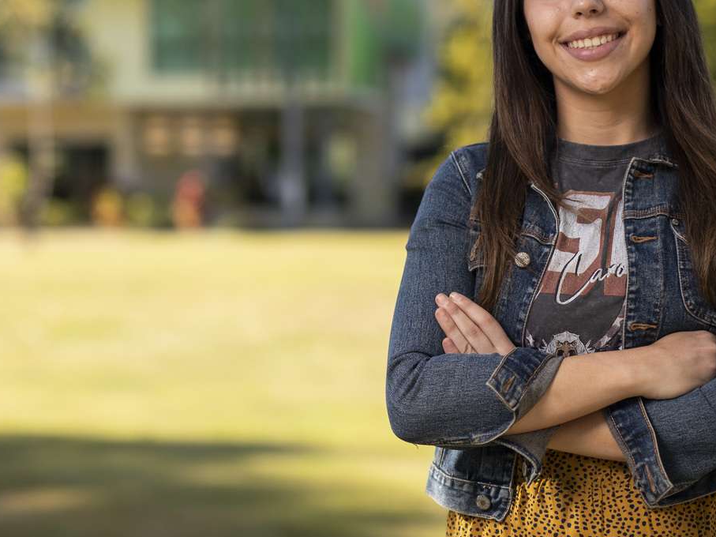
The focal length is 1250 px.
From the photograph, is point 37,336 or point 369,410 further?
point 37,336

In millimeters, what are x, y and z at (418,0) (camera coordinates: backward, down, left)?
(-40621, -8728, -1977)

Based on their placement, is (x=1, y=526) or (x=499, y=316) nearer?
(x=499, y=316)

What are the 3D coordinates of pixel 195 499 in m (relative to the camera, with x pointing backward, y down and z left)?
(-8.46, 1.55, 1.10)

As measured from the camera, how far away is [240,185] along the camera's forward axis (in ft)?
109

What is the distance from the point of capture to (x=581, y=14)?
211 cm

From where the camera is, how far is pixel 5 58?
32.2 m

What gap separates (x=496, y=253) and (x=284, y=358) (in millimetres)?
11842

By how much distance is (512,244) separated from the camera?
7.13 ft

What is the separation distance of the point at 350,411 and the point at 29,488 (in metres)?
3.76

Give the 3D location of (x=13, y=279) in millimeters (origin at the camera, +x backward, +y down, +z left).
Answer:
(-19343, 183, 5397)

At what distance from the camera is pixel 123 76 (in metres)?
31.5

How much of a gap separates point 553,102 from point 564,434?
60 cm

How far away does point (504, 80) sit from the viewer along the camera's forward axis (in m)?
2.23

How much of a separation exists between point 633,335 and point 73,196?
31896 mm

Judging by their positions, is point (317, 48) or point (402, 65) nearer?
point (317, 48)

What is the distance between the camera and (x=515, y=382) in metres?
2.05

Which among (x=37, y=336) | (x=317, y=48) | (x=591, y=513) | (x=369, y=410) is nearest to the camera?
(x=591, y=513)

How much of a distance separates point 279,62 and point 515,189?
29719 mm

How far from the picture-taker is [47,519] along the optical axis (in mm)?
7827

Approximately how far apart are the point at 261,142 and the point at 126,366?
2045 cm

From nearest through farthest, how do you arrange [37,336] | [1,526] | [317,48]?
[1,526] < [37,336] < [317,48]

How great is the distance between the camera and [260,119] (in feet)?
109
